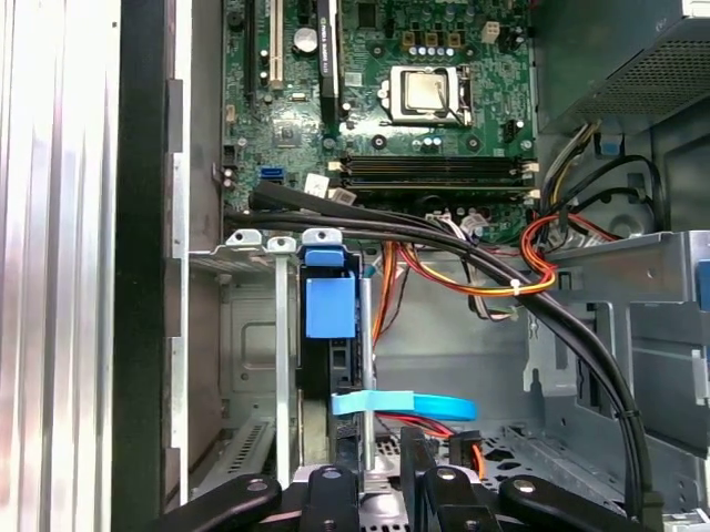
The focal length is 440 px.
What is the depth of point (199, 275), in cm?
28.2
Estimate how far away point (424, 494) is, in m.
0.105
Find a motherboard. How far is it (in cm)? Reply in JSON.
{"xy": [397, 100], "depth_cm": 34.1}
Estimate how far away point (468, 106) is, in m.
0.346
